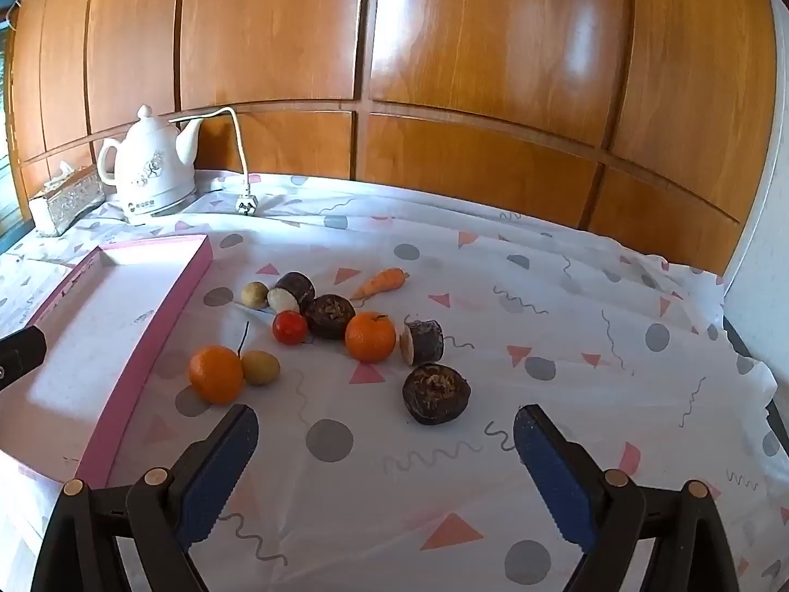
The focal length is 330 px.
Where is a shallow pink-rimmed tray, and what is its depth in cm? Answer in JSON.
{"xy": [107, 321], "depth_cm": 24.9}
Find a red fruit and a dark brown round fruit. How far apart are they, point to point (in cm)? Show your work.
Red fruit: at (290, 326), depth: about 25.3 cm
Dark brown round fruit: at (330, 312), depth: about 26.9 cm
Gap across the image: about 3.1 cm
Depth gap = 26.9 - 25.3 = 1.6 cm
Total distance = sqrt(gap across the image^2 + depth gap^2) = sqrt(3.1^2 + 1.6^2) = 3.5 cm
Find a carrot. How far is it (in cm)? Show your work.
Pixel: (390, 280)
Opposite edges: (357, 290), (408, 273)
Size in the image = sqrt((408 - 357)^2 + (290 - 273)^2) = 54 px
True size: about 5.5 cm
Distance from the camera = focal length * true size / size in the image = 330 * 5.5 / 54 = 33.6 cm
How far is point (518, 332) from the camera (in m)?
0.305
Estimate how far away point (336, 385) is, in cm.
23.7
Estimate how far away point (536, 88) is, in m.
0.363
